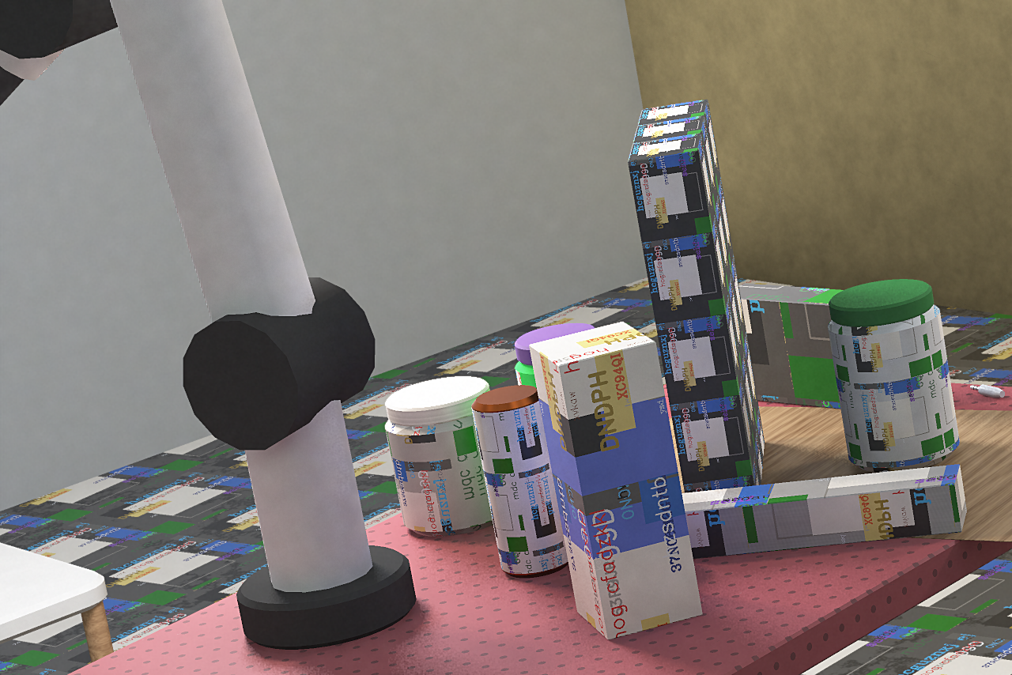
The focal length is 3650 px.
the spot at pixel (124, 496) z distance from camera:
6.2 m
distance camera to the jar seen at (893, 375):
2.7 m
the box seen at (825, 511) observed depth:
2.6 m
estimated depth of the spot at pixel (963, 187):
6.3 m
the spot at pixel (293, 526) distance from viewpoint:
2.6 m
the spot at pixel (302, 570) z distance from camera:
2.6 m
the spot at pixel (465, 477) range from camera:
2.8 m
